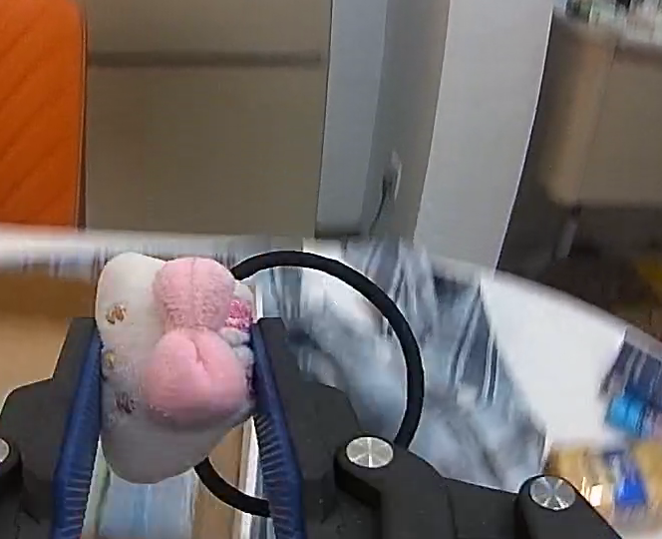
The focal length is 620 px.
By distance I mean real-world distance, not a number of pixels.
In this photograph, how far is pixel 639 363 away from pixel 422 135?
3.229 feet

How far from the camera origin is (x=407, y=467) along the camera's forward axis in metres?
0.08

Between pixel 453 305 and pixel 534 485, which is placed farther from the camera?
pixel 453 305

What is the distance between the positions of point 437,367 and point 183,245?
9.30 inches

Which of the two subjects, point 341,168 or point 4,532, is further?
point 341,168

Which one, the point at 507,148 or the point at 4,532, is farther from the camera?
the point at 507,148

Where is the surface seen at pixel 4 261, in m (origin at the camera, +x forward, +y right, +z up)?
(0.439, -0.257, 0.001)

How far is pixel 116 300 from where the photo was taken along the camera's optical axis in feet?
0.37

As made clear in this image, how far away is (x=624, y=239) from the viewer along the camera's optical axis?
80.26 inches

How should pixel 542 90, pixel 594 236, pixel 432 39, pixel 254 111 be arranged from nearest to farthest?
1. pixel 254 111
2. pixel 432 39
3. pixel 542 90
4. pixel 594 236

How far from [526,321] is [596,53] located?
3.189 ft

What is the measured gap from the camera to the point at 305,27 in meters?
1.01

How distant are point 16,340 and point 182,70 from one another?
0.77m

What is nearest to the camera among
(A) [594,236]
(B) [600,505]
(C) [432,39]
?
(B) [600,505]

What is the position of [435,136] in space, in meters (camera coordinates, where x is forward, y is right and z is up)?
(1.256, 0.225, 0.269)

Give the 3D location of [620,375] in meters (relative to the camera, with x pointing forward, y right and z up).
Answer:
(0.399, 0.209, -0.080)

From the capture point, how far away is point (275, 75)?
1053mm

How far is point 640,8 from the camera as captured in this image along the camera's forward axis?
1515 millimetres

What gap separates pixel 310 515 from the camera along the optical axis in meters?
0.08

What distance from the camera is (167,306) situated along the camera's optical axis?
0.11 m

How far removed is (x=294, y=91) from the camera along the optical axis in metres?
1.08

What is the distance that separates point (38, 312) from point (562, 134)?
126.3 cm

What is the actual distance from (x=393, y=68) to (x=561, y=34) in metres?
0.45
